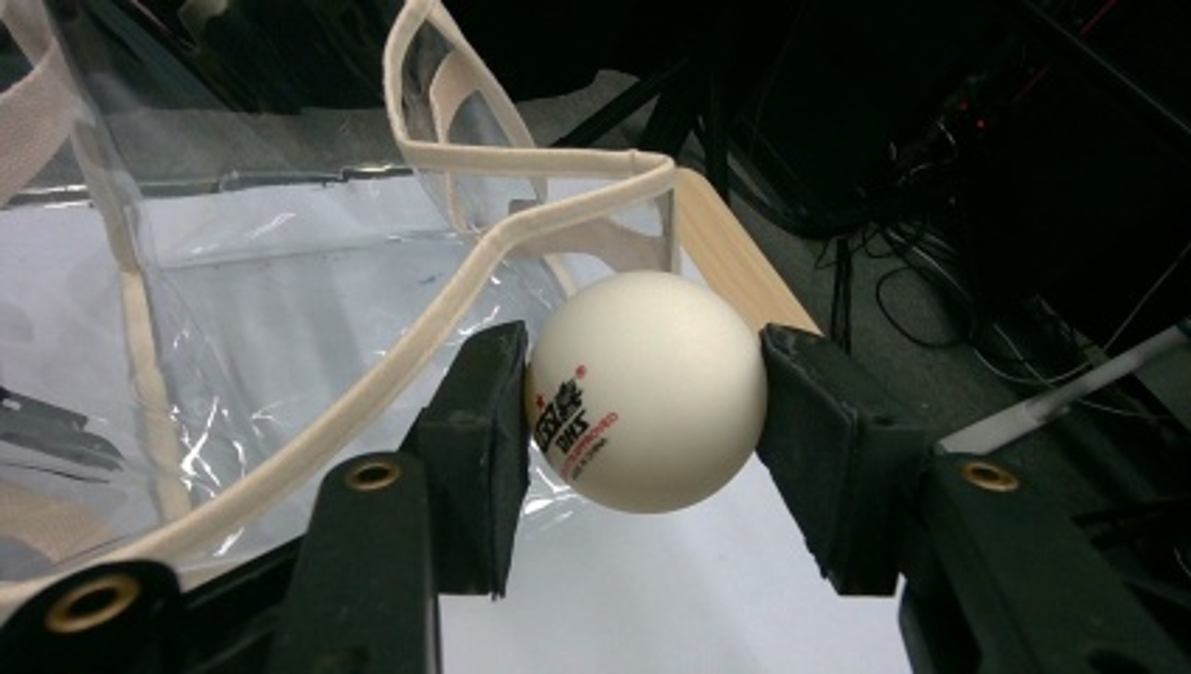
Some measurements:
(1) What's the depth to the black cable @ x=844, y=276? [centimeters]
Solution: About 159.1 cm from the camera.
